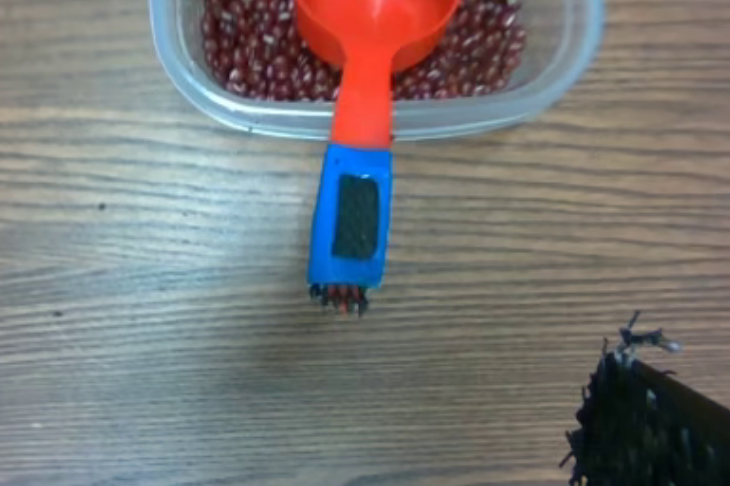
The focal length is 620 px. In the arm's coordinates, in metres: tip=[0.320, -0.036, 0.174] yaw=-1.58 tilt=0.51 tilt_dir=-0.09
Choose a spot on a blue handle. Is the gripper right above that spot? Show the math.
Blue handle: pixel (349, 228)
Where the gripper would land: (276, 265)
Offset right in the picture ≈ 0.021 m
Offset up in the picture ≈ 0.020 m
Picture right, in the arm's axes = (cos(yaw), sin(yaw)) = (cos(-1.58), sin(-1.58)) = (-0.009, -1.000)
Picture up, in the arm's axes = (-sin(yaw), cos(yaw)) = (1.000, -0.009)
Move = offset right · picture right + offset up · picture up = 0.021 · (-0.009, -1.000) + 0.020 · (1.000, -0.009) = (0.020, -0.021) m
Goal = tip + move = (0.320, -0.036) + (0.020, -0.021) = (0.340, -0.057) m
Length of the move = √(0.020² + (-0.021)²) = 0.029 m
Lined up (within 0.02 m)? 0.029 ≥ 0.02, so no
